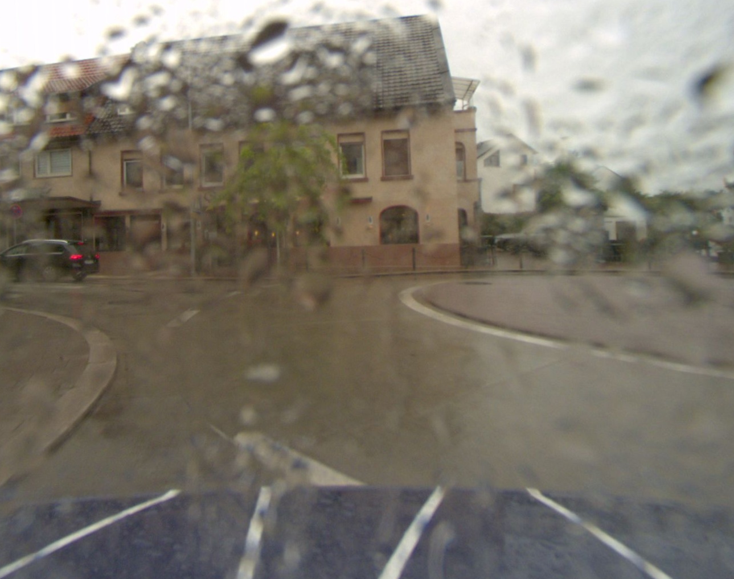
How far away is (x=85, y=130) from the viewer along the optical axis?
21769mm

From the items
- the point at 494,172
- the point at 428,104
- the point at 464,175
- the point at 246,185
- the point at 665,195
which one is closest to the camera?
the point at 246,185

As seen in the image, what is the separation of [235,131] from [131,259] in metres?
7.57

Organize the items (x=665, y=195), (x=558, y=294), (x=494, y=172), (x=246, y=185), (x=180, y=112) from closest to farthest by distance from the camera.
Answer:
(x=558, y=294) → (x=246, y=185) → (x=180, y=112) → (x=665, y=195) → (x=494, y=172)

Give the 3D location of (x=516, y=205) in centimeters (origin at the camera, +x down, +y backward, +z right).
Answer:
(-745, -4721, 1224)

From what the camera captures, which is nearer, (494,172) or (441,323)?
(441,323)

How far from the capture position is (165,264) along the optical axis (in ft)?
72.6

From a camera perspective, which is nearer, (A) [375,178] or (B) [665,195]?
(A) [375,178]

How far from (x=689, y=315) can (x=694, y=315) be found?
82 mm

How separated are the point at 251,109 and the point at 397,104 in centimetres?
638

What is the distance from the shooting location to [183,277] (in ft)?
61.6

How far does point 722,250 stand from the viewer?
76.2 feet

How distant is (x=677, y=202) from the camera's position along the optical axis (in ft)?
81.7

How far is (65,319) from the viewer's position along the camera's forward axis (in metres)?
9.14

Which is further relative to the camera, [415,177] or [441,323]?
[415,177]

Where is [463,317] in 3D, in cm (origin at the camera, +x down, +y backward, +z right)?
(40, -881, 143)

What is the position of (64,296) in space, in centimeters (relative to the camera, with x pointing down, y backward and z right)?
(25, -1265, -809)

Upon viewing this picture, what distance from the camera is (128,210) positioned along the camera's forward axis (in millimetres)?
21957

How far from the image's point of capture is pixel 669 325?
8.77 m

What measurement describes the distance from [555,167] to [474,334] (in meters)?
55.3

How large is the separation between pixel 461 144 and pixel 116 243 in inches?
696

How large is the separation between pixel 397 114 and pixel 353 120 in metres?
1.83

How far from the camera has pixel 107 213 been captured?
71.9ft
